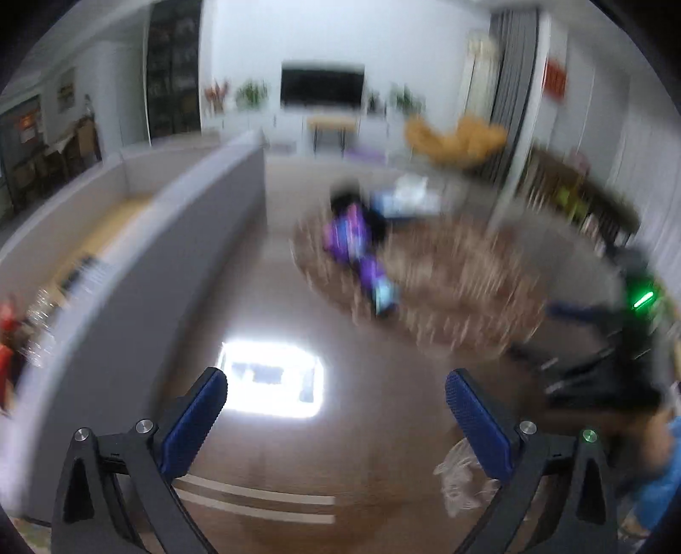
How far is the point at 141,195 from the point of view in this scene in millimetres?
374

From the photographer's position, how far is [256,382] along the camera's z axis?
179 millimetres

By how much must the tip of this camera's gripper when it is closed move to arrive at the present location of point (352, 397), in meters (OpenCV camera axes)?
(0.013, 0.037, 0.047)

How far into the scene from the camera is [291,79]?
2.050 meters

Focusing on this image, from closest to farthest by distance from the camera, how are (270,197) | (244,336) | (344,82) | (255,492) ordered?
(255,492), (244,336), (270,197), (344,82)

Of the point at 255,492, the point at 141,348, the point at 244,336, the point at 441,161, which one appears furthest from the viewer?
the point at 441,161

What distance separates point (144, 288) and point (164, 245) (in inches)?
1.47

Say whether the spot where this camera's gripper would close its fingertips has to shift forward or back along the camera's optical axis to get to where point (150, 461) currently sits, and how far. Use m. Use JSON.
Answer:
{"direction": "back", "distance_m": 0.083}

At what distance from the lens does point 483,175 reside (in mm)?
2073

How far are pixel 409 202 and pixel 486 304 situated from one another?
186 mm

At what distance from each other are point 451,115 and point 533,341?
9.966 feet

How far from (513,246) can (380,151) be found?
2.539 metres

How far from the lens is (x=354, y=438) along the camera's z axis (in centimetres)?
15.6

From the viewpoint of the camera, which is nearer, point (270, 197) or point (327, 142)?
point (270, 197)

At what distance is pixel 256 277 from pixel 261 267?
17 mm

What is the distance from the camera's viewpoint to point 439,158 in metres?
1.654

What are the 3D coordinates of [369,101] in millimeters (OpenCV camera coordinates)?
(373, -2060, 2220)

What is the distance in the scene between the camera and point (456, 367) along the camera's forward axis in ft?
0.656

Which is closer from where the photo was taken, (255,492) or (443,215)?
(255,492)

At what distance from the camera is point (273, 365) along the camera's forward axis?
189 millimetres

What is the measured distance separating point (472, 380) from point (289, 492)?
0.405 feet

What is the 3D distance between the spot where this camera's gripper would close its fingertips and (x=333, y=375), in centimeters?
6.3

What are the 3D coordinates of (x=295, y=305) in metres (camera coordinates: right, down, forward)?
(-0.035, 0.009, 0.233)

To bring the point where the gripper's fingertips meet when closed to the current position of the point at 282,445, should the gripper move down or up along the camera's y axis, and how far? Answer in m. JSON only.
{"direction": "down", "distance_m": 0.062}

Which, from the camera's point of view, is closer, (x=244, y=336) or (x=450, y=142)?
(x=244, y=336)

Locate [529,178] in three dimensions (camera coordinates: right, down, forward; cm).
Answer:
(178.8, -107.5, 174.9)

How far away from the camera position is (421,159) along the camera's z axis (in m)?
2.119
